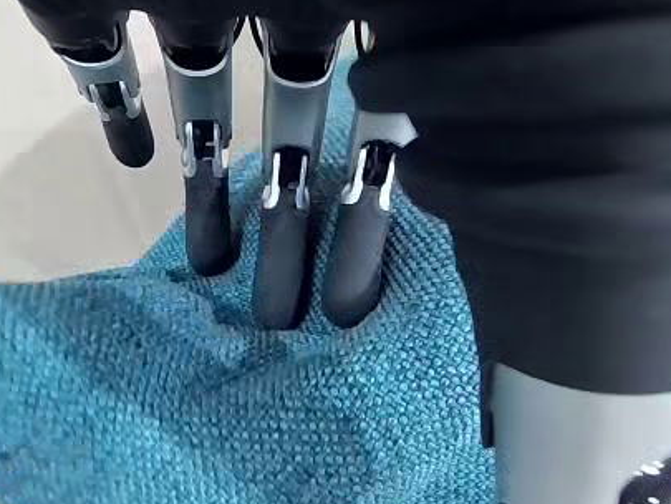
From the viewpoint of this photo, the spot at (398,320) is 10.7 centimetres away.
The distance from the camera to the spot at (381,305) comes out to 11.2 centimetres.
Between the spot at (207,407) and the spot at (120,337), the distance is 2.3 centimetres.
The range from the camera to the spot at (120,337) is 10.1 centimetres.
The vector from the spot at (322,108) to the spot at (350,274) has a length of 3.8 centimetres.
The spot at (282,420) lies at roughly 10.0 centimetres from the camera.
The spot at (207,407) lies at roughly 10.0 centimetres from the camera.
